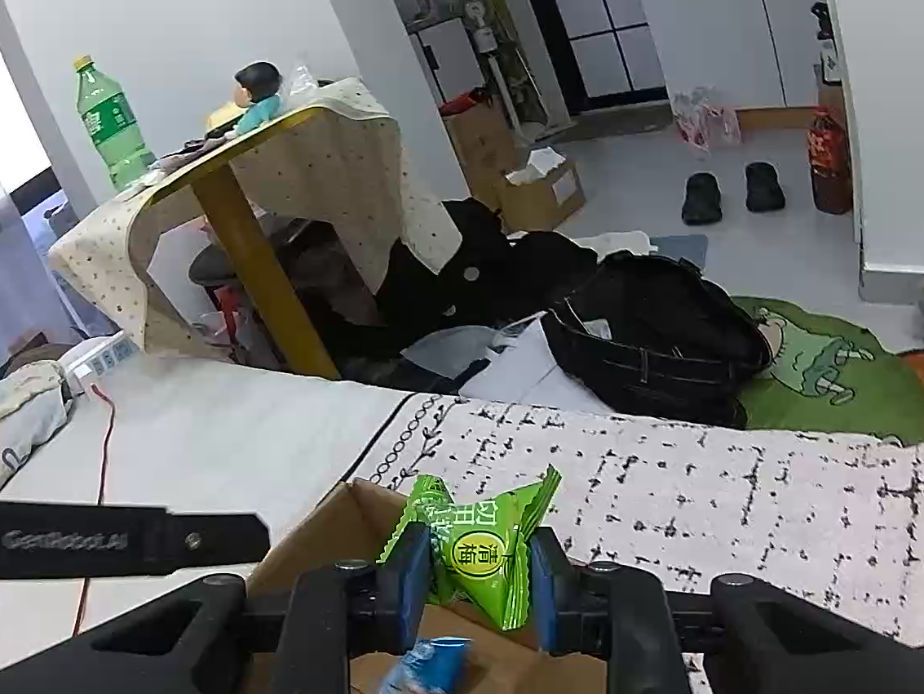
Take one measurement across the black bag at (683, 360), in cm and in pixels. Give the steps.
Real size ≈ 34.4 cm
Endpoints: (583, 284), (739, 403)
Size in pixels = √((739 - 583)² + (403 - 284)²) = 196 px
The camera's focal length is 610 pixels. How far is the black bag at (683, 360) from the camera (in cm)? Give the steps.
Depth = focal length × real size / size in pixels = 610 × 34.4 / 196 = 107.1 cm
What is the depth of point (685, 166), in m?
1.971
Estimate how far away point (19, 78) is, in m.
1.138
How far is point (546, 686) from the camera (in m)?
0.202
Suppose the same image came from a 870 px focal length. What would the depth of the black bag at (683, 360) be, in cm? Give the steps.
Depth = focal length × real size / size in pixels = 870 × 34.4 / 196 = 152.7 cm
